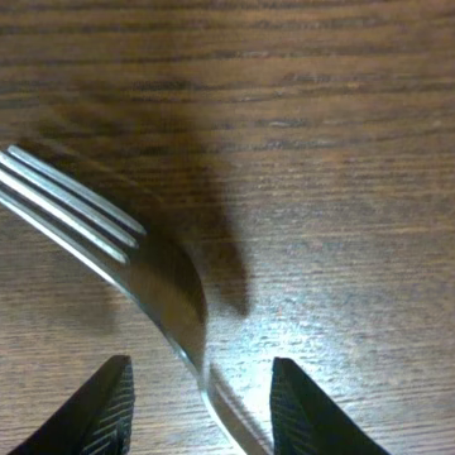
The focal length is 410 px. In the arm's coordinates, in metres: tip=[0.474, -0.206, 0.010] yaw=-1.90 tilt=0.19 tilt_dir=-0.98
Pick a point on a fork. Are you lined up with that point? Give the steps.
Fork: at (129, 254)
Spot straight below the gripper: (190, 345)
Error right in the image ~ -0.014 m
Error up in the image ~ 0.027 m
Image right, in the arm's axes = (cos(yaw), sin(yaw)) = (cos(-1.90), sin(-1.90)) = (-0.323, -0.946)
Image up, in the arm's axes = (-sin(yaw), cos(yaw)) = (0.946, -0.323)
Move = error right * image right + error up * image up = -0.014 * (-0.323, -0.946) + 0.027 * (0.946, -0.323) = (0.030, 0.005) m
Goal = tip + move = (0.474, -0.206) + (0.030, 0.005) = (0.504, -0.201) m
Distance to move = sqrt(0.030**2 + 0.005**2) = 0.030 m
Lined up (within 0.02 m)? 0.030 >= 0.02, so no
